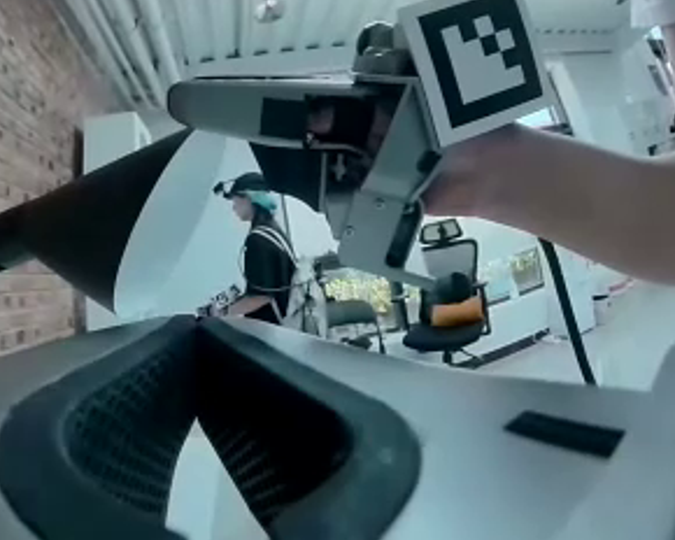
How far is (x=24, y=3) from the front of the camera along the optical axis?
2.220 feet

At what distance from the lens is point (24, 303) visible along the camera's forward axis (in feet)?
2.884

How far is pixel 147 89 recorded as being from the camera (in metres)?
2.160

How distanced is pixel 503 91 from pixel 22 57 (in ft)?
4.720

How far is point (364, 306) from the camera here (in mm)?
2758

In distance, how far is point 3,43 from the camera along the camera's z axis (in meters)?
0.609

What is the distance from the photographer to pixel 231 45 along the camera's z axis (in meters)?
2.438

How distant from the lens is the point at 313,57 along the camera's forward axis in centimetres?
285.0

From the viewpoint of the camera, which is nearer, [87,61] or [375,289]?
[87,61]

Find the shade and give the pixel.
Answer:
(68,215)

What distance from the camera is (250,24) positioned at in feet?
7.369

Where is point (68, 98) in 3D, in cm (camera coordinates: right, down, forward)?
(-120.9, -73.9, 115.5)

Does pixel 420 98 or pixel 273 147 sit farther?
pixel 273 147

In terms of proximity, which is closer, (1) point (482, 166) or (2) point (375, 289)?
(1) point (482, 166)

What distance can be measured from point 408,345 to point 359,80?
98.70 inches

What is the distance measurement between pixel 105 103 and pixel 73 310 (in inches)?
52.30

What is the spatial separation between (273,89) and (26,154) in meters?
1.263

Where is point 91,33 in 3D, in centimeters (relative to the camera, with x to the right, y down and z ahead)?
(-132.1, -129.4, 132.6)
